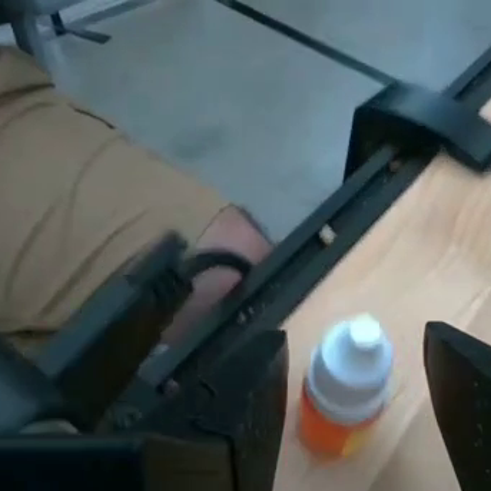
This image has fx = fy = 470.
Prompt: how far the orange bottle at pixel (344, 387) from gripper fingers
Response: 0.023 m

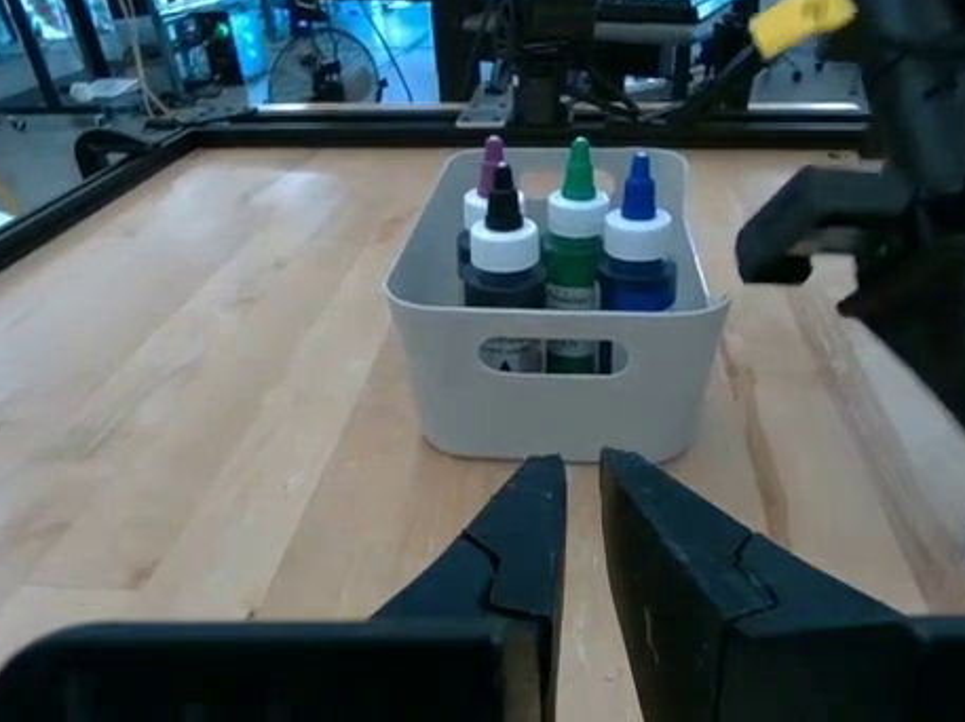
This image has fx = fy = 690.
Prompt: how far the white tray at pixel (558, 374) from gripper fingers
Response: 0.158 m

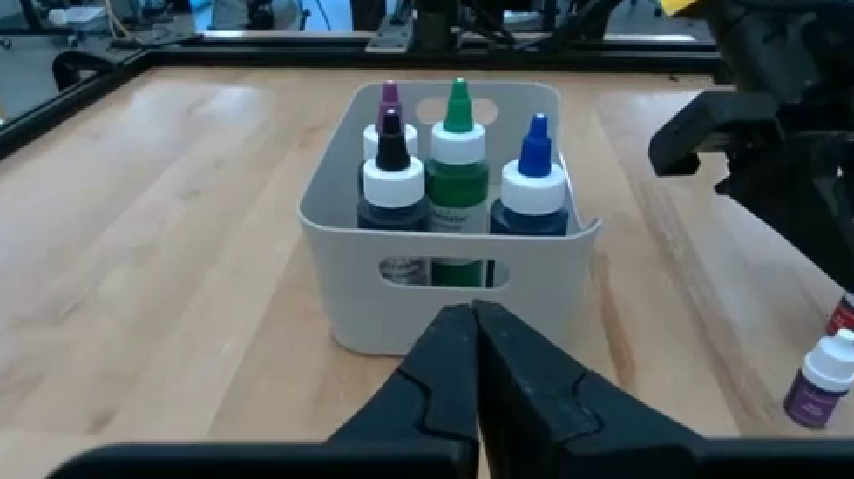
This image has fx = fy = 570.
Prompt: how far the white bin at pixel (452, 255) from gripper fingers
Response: 0.136 m

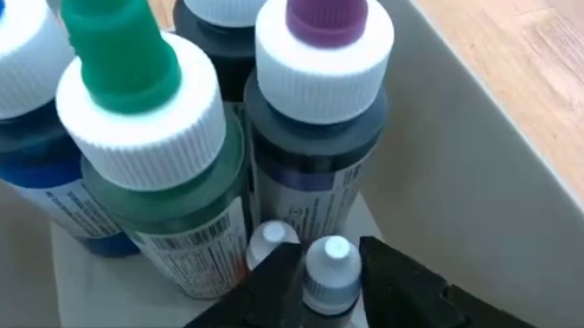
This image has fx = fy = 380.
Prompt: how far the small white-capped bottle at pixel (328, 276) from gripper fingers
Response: 0.014 m

